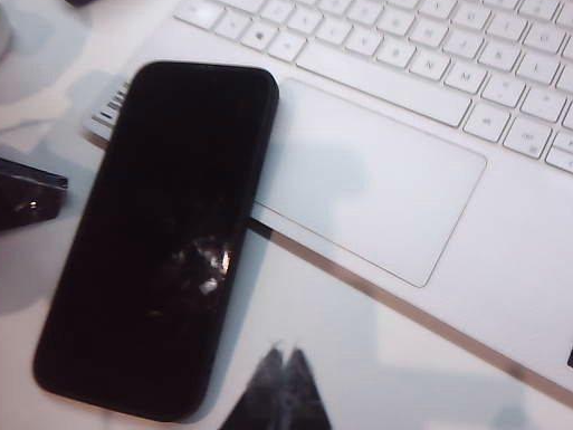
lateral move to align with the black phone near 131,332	left: 0.078 m
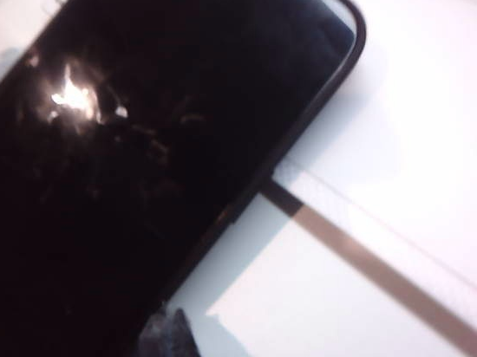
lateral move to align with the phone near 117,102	left: 0.019 m
